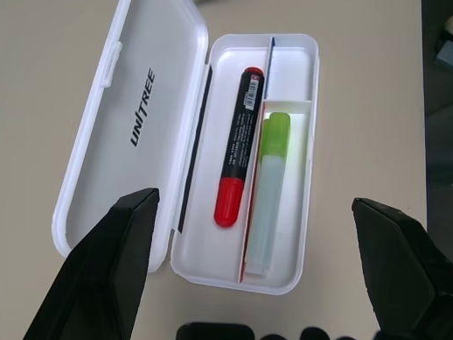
The camera is separated from the highlighter by 9 inches.
At full length, the highlighter measures close to 4 inches.
By my estimate, the marker is 10 inches from the camera.
